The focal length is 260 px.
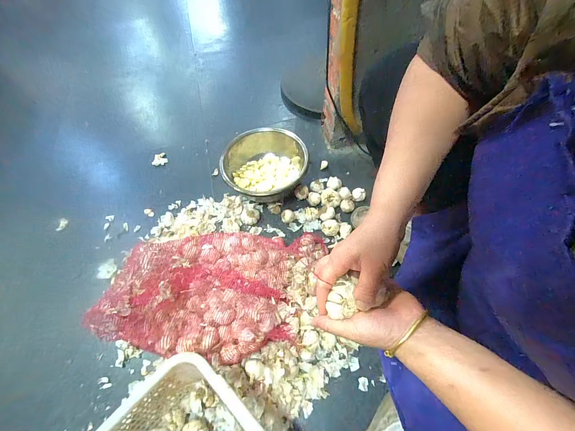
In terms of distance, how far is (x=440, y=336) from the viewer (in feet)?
0.888

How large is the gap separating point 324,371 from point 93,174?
1027 mm

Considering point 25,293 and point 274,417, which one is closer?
point 274,417

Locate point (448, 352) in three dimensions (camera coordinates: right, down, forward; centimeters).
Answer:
(15.9, 13.5, 25.8)

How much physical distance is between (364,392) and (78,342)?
0.698 meters

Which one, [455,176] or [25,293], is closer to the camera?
[455,176]

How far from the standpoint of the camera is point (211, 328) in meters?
0.593

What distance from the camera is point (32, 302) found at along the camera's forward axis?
72.4 cm

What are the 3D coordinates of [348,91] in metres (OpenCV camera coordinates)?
(0.171, -0.350, 0.737)

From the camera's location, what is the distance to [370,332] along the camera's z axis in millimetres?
293

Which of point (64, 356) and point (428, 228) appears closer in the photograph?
point (428, 228)

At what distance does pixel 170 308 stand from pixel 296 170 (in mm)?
540

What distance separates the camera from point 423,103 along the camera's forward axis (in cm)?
29.5

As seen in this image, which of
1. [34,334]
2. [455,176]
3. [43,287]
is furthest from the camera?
[43,287]

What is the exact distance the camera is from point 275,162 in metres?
0.898

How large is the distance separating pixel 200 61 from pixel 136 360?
1312 millimetres

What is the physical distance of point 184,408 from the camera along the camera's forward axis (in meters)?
0.561

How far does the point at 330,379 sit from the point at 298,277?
0.767 feet

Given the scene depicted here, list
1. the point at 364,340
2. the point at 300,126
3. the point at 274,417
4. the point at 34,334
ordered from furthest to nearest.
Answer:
the point at 300,126, the point at 34,334, the point at 274,417, the point at 364,340

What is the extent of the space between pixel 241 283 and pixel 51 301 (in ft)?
1.845

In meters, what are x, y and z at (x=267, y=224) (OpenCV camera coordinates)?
(-0.061, 0.028, 0.787)

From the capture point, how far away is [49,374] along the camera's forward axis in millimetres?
622

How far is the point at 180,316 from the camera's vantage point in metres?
0.630
